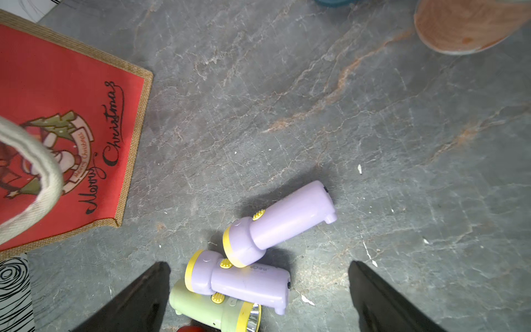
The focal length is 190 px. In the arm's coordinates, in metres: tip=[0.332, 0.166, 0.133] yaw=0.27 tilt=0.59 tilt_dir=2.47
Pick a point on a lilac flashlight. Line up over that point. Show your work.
Lilac flashlight: pixel (301, 210)
Where the gripper would land: (295, 222)
Error right in the picture ≈ 0.006 m
Error up in the picture ≈ 0.012 m
Picture right, in the arm's axes = (cos(yaw), sin(yaw)) = (cos(0.27), sin(0.27)) = (0.964, 0.267)
Picture up, in the arm's axes = (-sin(yaw), cos(yaw)) = (-0.267, 0.964)
Move = error right × picture right + error up × picture up = 0.006 × (0.964, 0.267) + 0.012 × (-0.267, 0.964) = (0.003, 0.013) m
Goal = tip + move = (0.332, 0.166) + (0.003, 0.013) = (0.335, 0.179) m
Distance to move = √(0.003² + 0.013²) = 0.013 m
Lined up already (within 0.02 m)? 0.013 < 0.02, so yes
